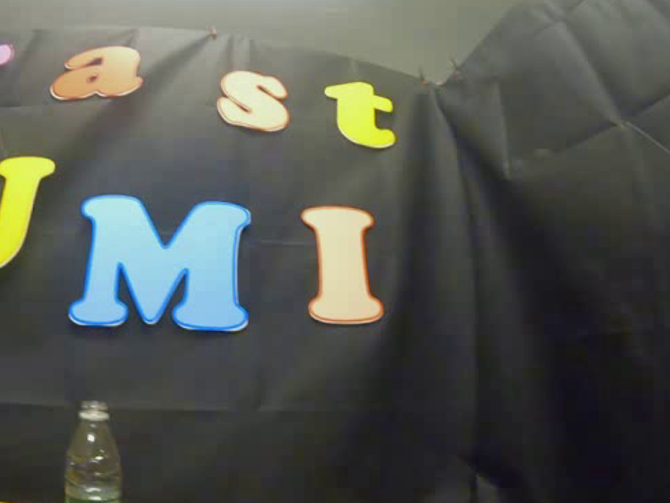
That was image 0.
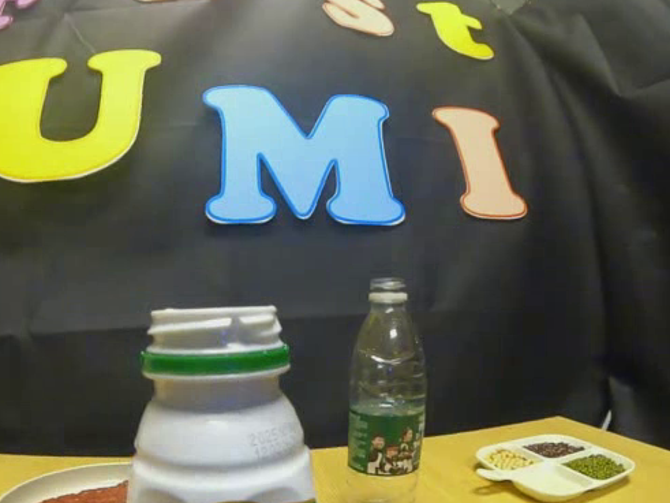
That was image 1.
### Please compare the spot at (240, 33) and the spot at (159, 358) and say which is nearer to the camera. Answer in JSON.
{"value": "spot at (159, 358)"}

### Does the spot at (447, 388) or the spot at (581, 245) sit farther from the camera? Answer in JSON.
{"value": "spot at (581, 245)"}

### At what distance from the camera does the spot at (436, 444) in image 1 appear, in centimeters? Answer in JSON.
{"value_cm": 49}

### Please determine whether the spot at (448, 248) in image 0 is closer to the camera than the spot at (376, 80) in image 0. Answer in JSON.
{"value": true}

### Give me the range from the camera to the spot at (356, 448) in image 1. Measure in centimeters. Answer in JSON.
{"value_cm": 30}

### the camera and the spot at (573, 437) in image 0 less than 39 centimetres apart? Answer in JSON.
{"value": false}

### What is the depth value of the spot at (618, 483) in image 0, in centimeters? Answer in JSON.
{"value_cm": 56}

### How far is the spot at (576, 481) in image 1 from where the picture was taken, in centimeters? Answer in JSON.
{"value_cm": 33}

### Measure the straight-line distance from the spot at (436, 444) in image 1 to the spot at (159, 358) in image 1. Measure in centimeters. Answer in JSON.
{"value_cm": 50}

